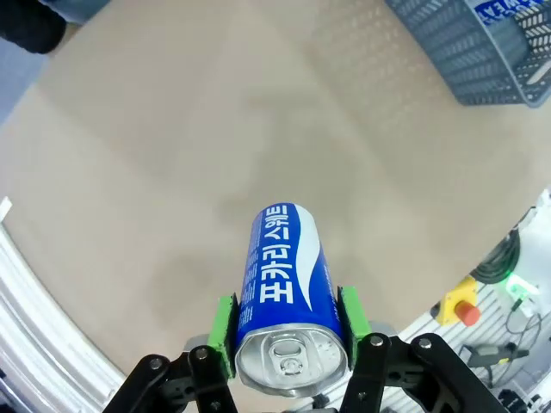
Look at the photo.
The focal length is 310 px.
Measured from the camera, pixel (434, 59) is 12.6 inches away.
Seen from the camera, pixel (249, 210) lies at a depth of 13.8 inches.
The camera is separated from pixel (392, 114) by 13.3 inches.
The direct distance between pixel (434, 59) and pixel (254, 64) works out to 8.7 inches.
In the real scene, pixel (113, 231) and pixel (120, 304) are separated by 3.9 inches, point to point.
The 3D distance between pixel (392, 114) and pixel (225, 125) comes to 7.6 inches.
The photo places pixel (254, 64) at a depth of 12.6 inches.
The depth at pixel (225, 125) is 13.1 inches.
